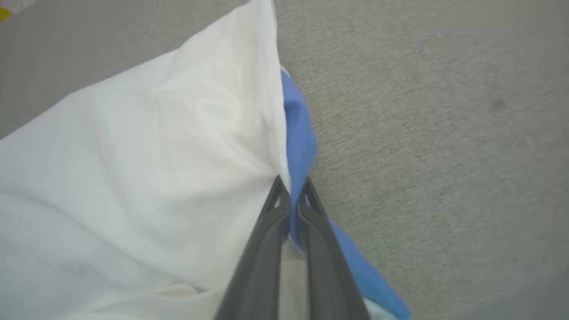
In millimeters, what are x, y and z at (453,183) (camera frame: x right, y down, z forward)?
(98, 14, 126)

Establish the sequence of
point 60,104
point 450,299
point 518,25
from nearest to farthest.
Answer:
point 450,299
point 518,25
point 60,104

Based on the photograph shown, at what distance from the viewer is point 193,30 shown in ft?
0.56

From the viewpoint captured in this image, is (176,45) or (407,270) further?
(176,45)

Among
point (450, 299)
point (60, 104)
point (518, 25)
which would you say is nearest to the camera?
point (450, 299)

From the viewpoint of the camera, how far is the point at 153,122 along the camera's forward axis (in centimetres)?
14.8

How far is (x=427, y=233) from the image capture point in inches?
4.98

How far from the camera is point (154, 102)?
0.15m

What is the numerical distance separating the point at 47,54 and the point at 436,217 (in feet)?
1.16

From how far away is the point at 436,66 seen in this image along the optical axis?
0.14 meters

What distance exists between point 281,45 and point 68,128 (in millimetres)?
172

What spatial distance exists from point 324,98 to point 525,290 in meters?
0.16

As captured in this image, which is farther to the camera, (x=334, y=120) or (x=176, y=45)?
(x=176, y=45)

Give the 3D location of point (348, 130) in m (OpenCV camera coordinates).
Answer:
(0.041, -0.019, 0.140)

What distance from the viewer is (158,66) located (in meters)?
0.16

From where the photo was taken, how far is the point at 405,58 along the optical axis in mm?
144

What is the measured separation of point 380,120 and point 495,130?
0.07 metres

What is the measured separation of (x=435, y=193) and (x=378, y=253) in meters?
0.05

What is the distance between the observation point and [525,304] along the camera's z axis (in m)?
0.11

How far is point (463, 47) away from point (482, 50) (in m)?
0.01

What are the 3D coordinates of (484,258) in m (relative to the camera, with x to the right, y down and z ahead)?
(0.113, 0.056, 0.120)

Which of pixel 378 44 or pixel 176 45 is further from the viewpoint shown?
pixel 176 45

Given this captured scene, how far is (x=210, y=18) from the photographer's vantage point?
0.569 ft
